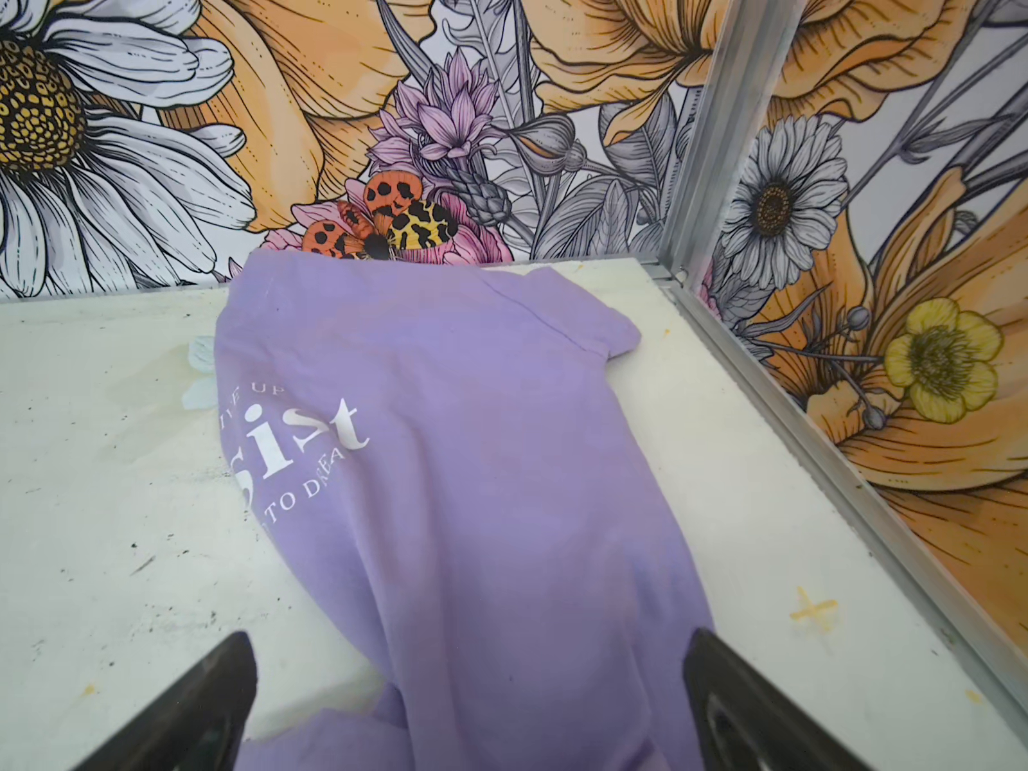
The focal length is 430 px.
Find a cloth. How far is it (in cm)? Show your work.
Position in the image: (465, 468)
Edge pixels: (253, 511), (671, 511)
Span in pixels = 671 - 253 = 418 px
Real span ≈ 20.1 cm
Distance = focal length × real span / span in pixels = 430 × 20.1 / 418 = 20.7 cm
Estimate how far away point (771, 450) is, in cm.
25.3
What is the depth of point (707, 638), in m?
0.086
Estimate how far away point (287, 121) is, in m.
0.352
